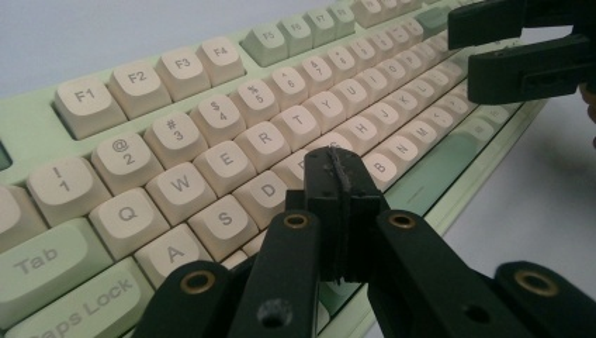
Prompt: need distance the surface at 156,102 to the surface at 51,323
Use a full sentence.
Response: The surface at 51,323 lies at a distance from the surface at 156,102 of about 79 mm.

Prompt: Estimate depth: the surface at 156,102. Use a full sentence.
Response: The estimated depth of the surface at 156,102 from the camera is 120 mm.

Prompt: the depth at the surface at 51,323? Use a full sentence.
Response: The surface at 51,323 appears at a camera distance of 76 mm.

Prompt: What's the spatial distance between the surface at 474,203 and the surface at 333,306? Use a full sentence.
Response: The surface at 333,306 lies at a distance from the surface at 474,203 of about 116 mm.

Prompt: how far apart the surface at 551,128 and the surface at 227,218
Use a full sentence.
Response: Measured in 3D, the distance from the surface at 551,128 to the surface at 227,218 is 260 mm.

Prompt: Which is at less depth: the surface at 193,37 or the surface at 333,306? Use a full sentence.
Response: Between the surface at 193,37 and the surface at 333,306, the lens is nearest to the surface at 333,306.

